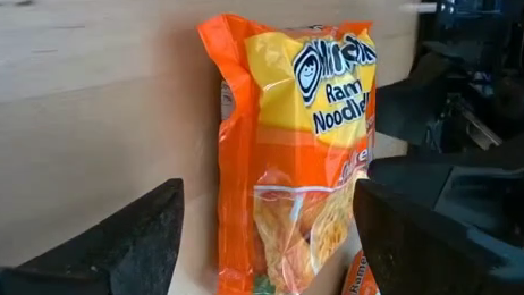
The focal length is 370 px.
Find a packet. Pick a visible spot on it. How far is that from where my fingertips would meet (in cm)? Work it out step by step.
Where the fingertips would meet: pixel (267, 193), depth ≈ 11.0 cm
Packet: pixel (293, 148), depth ≈ 11.9 cm
Forward = object depth - fingertip depth = 11.9 - 11.0 = 0.9 cm
Right of the fingertips ≈ 0.9 cm
Down from the fingertips ≈ -1.3 cm
Total distance = sqrt(forward^2 + right^2 + down^2) = sqrt(0.9^2 + 0.9^2 + (-1.3)^2) = 1.8 cm
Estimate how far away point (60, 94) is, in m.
0.085
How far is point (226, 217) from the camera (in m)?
0.129
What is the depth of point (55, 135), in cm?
8.5
